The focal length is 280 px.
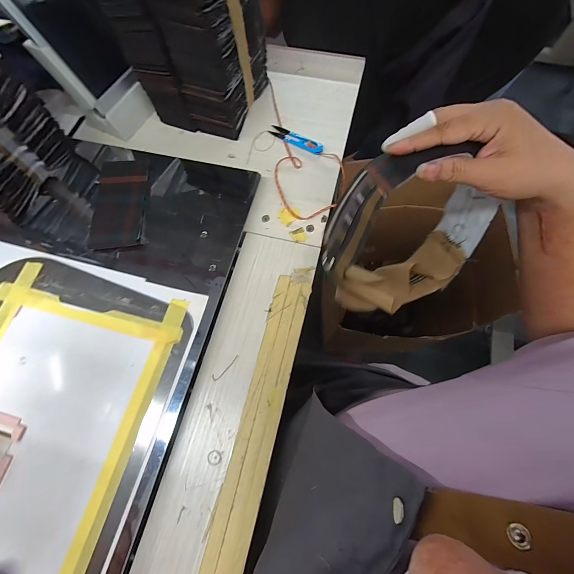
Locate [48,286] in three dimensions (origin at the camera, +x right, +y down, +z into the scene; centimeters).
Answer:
(-31.2, -0.1, 36.7)

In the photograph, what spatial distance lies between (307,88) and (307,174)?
18.4 centimetres

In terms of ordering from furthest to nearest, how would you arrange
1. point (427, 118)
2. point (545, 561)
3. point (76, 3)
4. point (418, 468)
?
1. point (76, 3)
2. point (427, 118)
3. point (418, 468)
4. point (545, 561)

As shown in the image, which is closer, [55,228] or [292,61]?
[55,228]

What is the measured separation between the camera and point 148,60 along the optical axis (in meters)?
0.39

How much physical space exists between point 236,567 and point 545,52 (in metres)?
2.40

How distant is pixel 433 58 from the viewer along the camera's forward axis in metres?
0.61

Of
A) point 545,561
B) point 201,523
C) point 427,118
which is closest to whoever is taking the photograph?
point 545,561

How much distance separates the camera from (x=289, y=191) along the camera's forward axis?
0.44 metres

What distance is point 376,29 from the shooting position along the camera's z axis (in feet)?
1.91

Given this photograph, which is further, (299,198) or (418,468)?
(299,198)

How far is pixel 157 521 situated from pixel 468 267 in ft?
2.71

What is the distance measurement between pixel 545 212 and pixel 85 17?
2.256 feet

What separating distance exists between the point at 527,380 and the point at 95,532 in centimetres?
41.6

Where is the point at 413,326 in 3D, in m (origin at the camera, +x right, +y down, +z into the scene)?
(0.513, 0.162, 1.138)

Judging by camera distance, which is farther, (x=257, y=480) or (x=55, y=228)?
(x=55, y=228)

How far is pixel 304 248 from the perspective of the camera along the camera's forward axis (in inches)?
15.95

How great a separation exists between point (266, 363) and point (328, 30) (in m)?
0.68

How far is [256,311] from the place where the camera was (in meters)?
0.38

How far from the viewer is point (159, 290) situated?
14.34 inches

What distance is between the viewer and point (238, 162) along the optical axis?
0.46 meters

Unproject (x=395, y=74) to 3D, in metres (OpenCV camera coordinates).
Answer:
(0.248, -0.488, 0.645)

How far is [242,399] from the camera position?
13.37 inches
